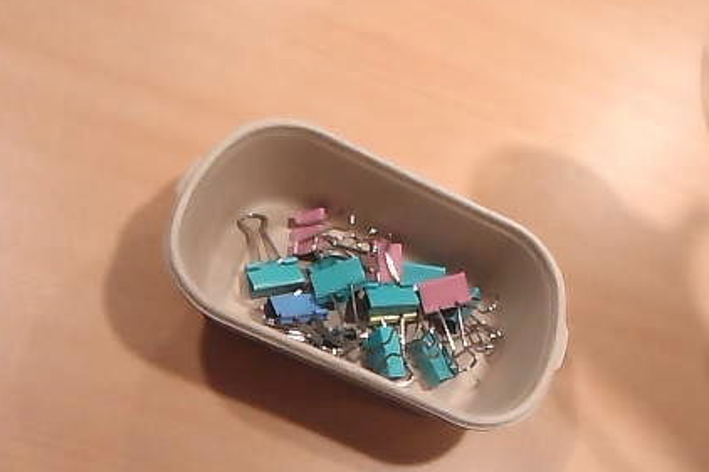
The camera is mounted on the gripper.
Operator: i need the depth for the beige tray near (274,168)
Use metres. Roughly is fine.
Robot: Depth: 0.39 metres.
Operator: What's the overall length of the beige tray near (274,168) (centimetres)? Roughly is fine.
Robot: My estimate is 19 centimetres.
